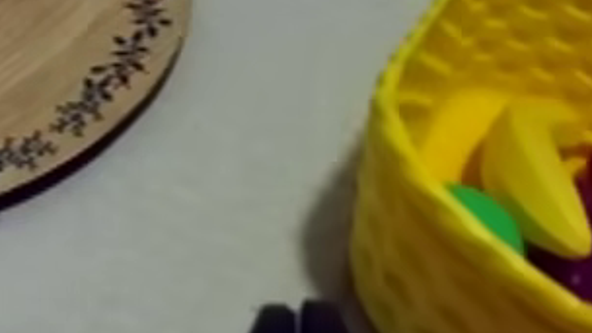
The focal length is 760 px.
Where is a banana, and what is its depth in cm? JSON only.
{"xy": [532, 184], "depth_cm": 29.9}
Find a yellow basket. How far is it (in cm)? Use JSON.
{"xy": [470, 306], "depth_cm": 23.6}
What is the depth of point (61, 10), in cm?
35.8
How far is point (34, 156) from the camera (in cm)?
29.6
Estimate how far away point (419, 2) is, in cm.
45.0
